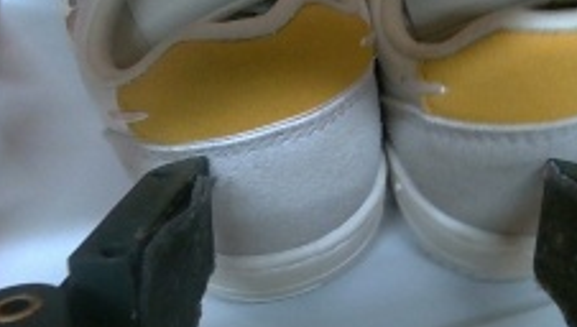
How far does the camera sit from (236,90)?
0.087 m

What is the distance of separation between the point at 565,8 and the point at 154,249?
79mm

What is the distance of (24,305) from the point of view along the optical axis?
0.065 metres

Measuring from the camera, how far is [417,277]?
137mm

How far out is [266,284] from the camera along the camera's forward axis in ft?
0.411

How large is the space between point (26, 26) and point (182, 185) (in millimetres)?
160

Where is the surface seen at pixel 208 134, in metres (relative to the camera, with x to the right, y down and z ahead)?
(-0.013, -0.005, 0.089)

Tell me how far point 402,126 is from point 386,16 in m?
0.019

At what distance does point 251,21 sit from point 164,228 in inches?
1.34

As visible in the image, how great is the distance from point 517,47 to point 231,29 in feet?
0.146

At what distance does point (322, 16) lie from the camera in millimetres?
89

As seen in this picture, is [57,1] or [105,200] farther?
[57,1]

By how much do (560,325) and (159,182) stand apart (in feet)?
0.325

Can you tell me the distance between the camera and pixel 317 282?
0.442ft

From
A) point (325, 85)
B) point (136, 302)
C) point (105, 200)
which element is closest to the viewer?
point (136, 302)

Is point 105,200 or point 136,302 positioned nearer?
point 136,302

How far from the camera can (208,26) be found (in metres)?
0.086

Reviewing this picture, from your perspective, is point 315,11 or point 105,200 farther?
point 105,200

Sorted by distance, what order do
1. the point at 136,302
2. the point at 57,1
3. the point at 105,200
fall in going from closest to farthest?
the point at 136,302 → the point at 105,200 → the point at 57,1

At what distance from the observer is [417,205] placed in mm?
117

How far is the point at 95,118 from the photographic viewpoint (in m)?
0.180

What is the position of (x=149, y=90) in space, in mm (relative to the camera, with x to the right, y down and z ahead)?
(-22, -11, 88)

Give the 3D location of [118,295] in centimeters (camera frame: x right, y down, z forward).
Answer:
(-2.0, 1.6, 6.8)
